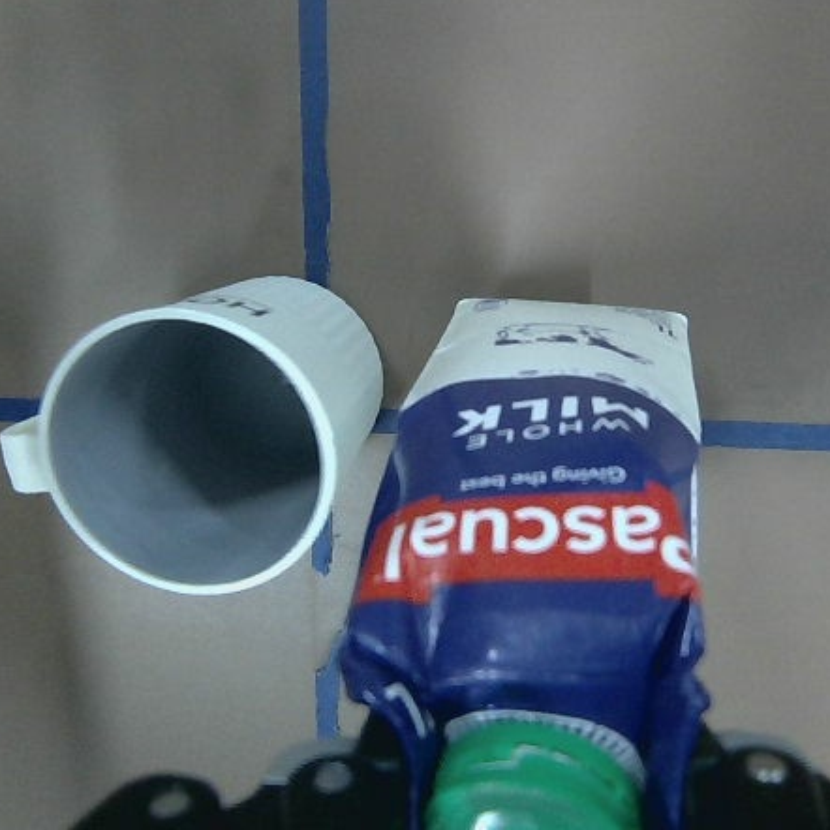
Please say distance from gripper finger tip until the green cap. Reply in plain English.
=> Straight-line range from the fingertips to the green cap: 44 mm.
